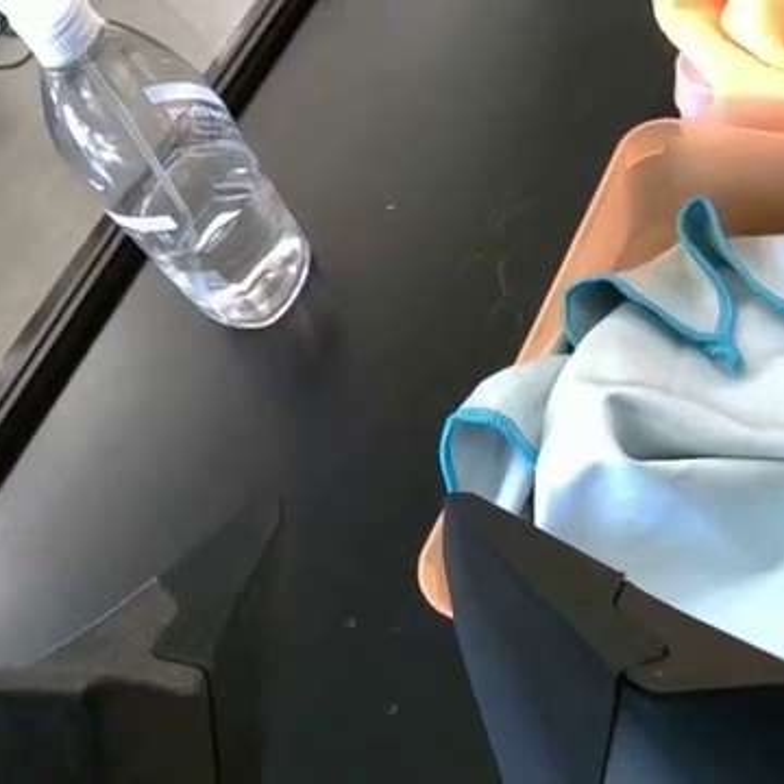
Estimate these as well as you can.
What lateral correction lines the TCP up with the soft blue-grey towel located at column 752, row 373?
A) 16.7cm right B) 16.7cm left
A)

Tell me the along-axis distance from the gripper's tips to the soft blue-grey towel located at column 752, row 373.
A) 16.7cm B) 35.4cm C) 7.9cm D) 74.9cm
A)

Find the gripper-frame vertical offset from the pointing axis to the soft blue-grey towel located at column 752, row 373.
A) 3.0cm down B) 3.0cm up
A)

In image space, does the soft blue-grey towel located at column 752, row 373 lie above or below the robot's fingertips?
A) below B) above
B)

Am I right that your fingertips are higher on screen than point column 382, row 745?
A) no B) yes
B)

